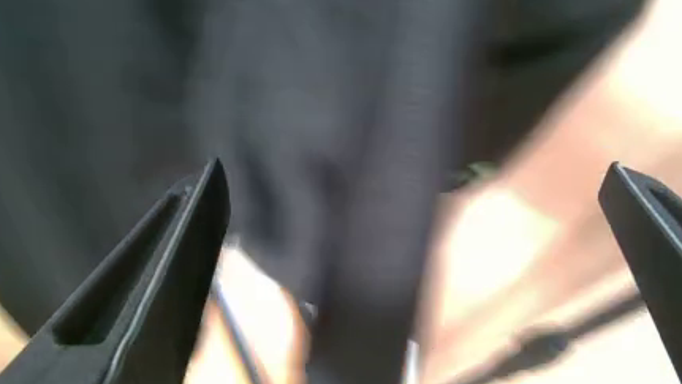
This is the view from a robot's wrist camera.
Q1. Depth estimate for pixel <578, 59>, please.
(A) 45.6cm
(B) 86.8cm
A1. (A) 45.6cm

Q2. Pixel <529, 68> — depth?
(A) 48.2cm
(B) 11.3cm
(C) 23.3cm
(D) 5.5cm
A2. (A) 48.2cm

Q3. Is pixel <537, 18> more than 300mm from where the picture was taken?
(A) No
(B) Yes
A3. (B) Yes

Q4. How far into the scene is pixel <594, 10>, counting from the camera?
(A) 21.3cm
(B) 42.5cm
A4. (B) 42.5cm

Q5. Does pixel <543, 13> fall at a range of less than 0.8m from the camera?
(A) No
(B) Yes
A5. (B) Yes

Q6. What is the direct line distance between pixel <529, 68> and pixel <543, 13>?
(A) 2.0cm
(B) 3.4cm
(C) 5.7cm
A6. (C) 5.7cm

